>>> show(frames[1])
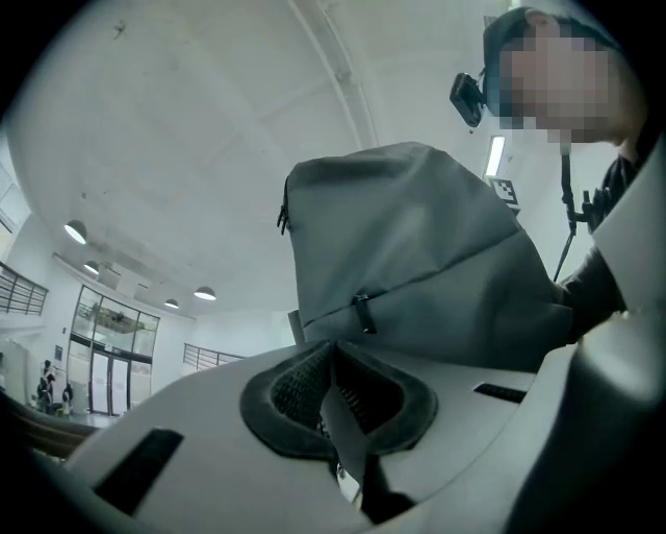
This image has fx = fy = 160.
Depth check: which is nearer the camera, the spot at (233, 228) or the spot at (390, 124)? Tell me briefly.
The nearer one is the spot at (390, 124).
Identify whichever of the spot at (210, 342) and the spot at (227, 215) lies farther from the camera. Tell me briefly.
It's the spot at (210, 342).
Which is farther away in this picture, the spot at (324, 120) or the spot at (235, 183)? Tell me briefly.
The spot at (235, 183) is farther.
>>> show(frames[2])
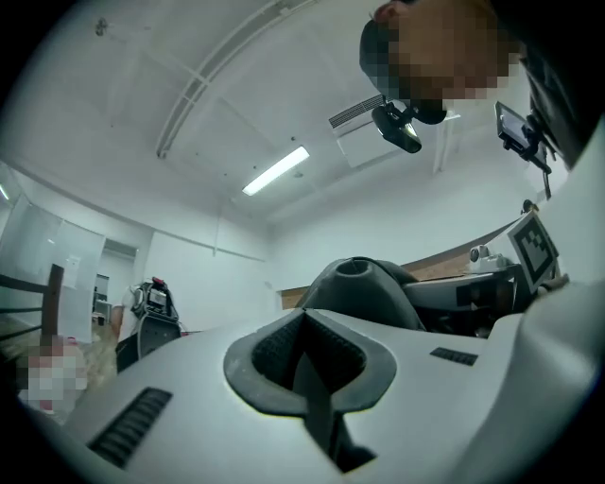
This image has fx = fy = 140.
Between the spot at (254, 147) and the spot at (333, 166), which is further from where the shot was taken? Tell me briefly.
The more distant is the spot at (333, 166).
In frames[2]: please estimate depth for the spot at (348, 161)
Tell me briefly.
Roughly 1.77 metres.
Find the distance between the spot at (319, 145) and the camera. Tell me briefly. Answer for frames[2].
Its depth is about 2.08 metres.
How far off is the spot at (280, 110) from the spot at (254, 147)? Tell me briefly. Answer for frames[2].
About 0.75 metres, straight-line.
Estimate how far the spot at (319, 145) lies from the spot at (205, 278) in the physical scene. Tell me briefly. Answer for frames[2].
2.93 metres
